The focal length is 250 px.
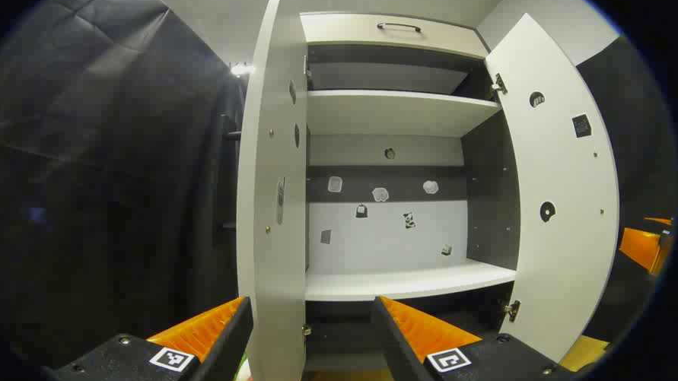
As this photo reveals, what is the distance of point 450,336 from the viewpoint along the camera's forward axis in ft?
0.290

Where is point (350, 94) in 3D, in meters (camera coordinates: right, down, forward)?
(0.028, -0.227, 0.474)

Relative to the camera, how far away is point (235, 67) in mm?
999

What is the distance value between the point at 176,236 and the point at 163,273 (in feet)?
0.479

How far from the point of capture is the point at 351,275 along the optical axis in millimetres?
553

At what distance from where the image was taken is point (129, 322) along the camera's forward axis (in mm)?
343

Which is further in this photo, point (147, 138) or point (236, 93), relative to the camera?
point (236, 93)

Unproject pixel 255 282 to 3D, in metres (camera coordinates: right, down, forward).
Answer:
(-0.060, 0.077, 0.158)

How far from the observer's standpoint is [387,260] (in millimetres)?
649

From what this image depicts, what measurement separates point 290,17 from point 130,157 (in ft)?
1.677

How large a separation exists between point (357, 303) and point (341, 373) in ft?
0.880

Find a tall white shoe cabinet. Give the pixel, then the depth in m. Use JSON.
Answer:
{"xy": [394, 114], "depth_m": 0.565}

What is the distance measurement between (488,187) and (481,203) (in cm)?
6.3

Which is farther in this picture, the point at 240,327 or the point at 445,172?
the point at 445,172

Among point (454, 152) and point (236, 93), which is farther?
point (236, 93)

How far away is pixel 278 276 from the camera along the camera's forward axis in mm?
217

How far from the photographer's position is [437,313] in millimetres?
580

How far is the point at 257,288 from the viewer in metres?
0.161
